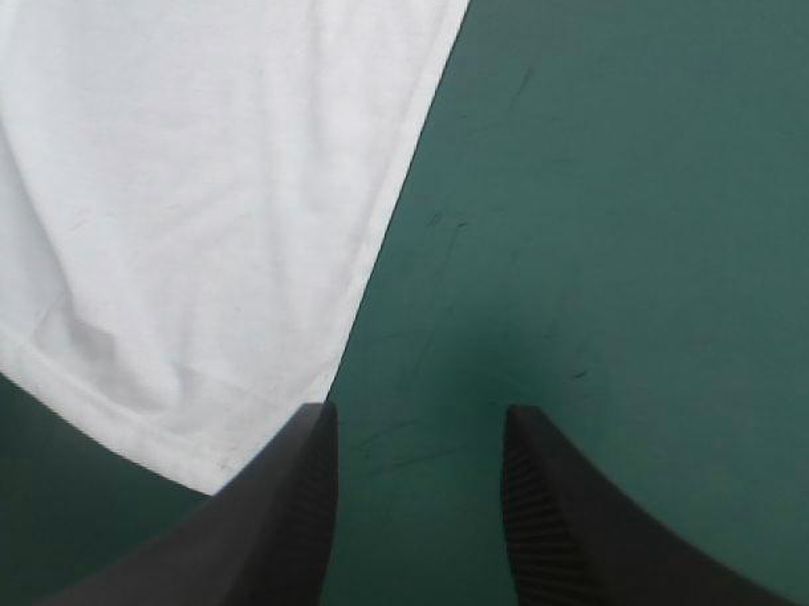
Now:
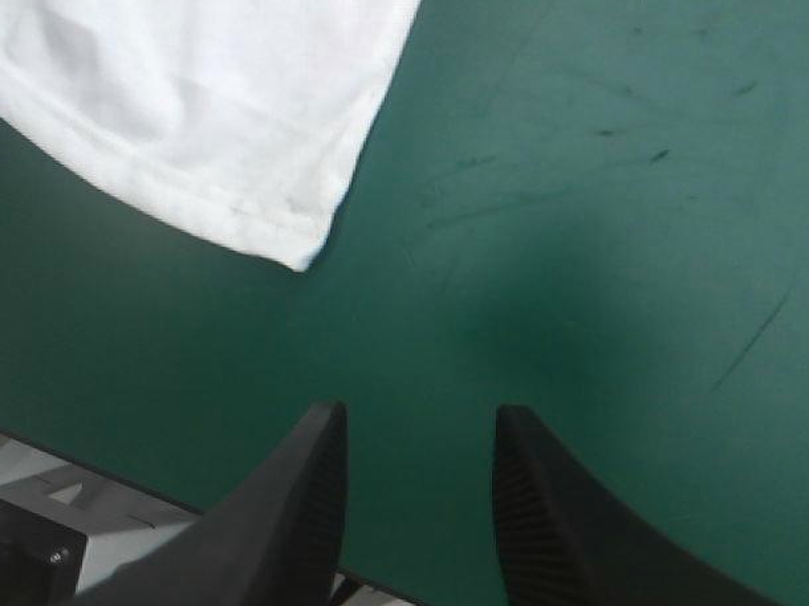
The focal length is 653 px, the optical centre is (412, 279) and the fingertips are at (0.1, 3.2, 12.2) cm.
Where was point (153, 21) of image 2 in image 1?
[159, 324]
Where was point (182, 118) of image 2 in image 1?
[181, 395]
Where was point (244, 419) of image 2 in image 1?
out of view
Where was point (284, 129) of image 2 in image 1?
[260, 402]
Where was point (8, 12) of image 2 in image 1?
[38, 311]
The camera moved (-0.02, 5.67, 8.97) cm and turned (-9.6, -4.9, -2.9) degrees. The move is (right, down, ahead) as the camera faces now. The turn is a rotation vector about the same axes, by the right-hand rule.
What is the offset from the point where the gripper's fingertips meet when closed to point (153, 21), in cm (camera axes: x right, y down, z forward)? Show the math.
In image 1: (159, 324)
Lens distortion: small
Without the rotation = (159, 324) rotated by (9.6, 4.9, 2.9) degrees = (221, 203)
Parallax in y = 203 − 21 = 182 px
Pixels from centre = 203 − 279 = -76 px
Depth = (focal length × move down − pixels from centre × move ahead) ÷ parallax = (653 × 5.67 − (-76) × 8.97) ÷ 182 = (3702.51 − (-681.72)) ÷ 182 = 4384.23 ÷ 182 = 24.1 cm
Right of the camera = (x − centre x) × depth ÷ focal length = (153 − 412) × 24.1 ÷ 653 = -9.6 cm
Down from the camera = (y − centre y) × depth ÷ focal length = (21 − 279) × 24.1 ÷ 653 = -9.5 cm
Offset = (right, down, depth) − fingertips = (-9.6, -9.5, 24.1) − (0.1, 3.2, 12.2) = (-9.7, -12.7, 11.9) cm
Between the fingers? no
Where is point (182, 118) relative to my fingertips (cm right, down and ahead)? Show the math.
In image 1: (181, 395)
Lens distortion: small
Without the rotation = (181, 395) rotated by (9.6, 4.9, 2.9) degrees = (242, 273)
Parallax in y = 273 − 118 = 155 px
Pixels from centre = 273 − 279 = -6 px
Depth = (focal length × move down − pixels from centre × move ahead) ÷ parallax = (653 × 5.67 − (-6) × 8.97) ÷ 155 = (3702.51 − (-53.82)) ÷ 155 = 3756.33 ÷ 155 = 24.2 cm
Right of the camera = (x − centre x) × depth ÷ focal length = (182 − 412) × 24.2 ÷ 653 = -8.5 cm
Down from the camera = (y − centre y) × depth ÷ focal length = (118 − 279) × 24.2 ÷ 653 = -6.0 cm
Offset = (right, down, depth) − fingertips = (-8.5, -6.0, 24.2) − (0.1, 3.2, 12.2) = (-8.6, -9.2, 12.0) cm
Between the fingers? no
